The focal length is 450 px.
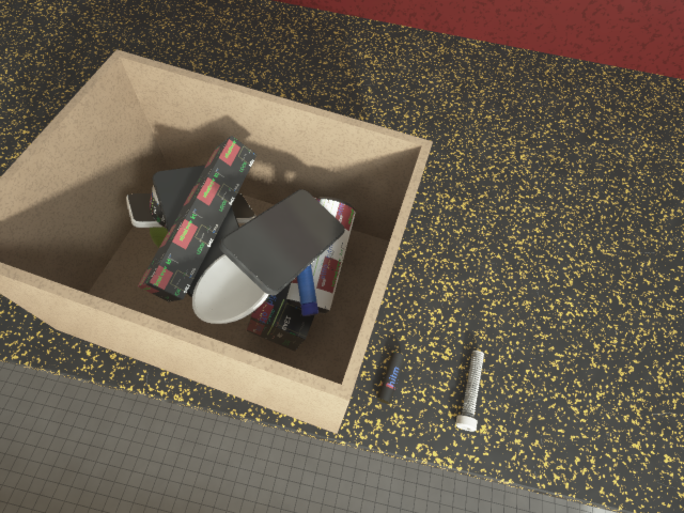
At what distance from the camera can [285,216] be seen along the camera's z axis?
18.64 inches

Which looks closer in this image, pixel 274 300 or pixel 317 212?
pixel 317 212

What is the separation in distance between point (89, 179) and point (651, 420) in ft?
2.585

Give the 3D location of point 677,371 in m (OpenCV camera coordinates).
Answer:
(0.467, 0.160, 0.622)

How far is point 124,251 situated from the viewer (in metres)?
0.658

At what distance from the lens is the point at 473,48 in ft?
3.039

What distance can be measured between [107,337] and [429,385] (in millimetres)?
400

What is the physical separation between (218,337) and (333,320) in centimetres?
15.9

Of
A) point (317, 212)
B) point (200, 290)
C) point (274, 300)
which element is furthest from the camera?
point (274, 300)

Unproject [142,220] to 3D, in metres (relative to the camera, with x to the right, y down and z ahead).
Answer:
(-0.241, -0.043, 0.540)

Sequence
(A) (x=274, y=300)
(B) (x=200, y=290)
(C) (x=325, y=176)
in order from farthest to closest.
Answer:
1. (C) (x=325, y=176)
2. (A) (x=274, y=300)
3. (B) (x=200, y=290)

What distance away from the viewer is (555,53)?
93.0 cm

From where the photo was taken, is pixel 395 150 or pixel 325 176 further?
pixel 325 176

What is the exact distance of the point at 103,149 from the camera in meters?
0.563

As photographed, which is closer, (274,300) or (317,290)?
(317,290)

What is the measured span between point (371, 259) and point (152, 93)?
37.4cm

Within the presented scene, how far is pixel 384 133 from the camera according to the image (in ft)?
1.659

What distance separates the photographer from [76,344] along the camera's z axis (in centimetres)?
59.2

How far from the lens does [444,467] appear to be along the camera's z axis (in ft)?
1.800

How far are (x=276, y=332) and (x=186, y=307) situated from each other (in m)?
0.153

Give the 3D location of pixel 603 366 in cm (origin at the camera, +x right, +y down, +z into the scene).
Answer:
(36.3, 15.2, 61.9)

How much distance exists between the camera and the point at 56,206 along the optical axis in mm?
518

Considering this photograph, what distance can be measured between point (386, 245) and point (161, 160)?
374mm
